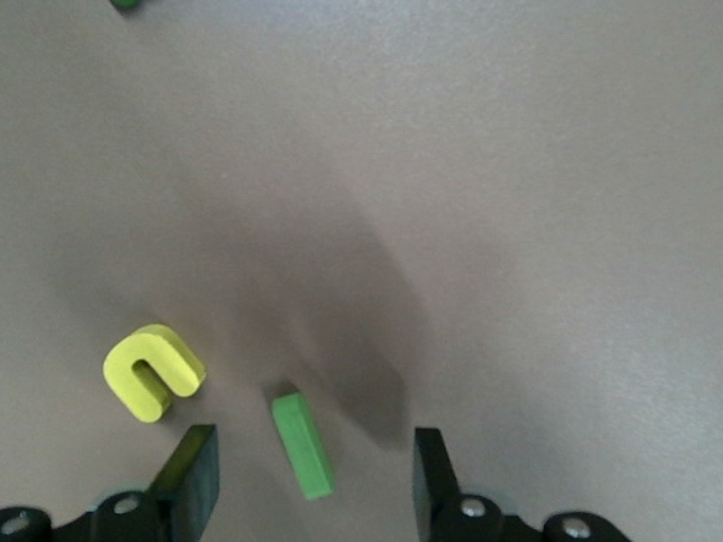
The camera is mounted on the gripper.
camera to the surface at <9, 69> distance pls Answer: 15 cm
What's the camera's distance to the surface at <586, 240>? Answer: 15 cm
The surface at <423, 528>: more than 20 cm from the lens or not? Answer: no
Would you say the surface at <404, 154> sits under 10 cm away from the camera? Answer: no
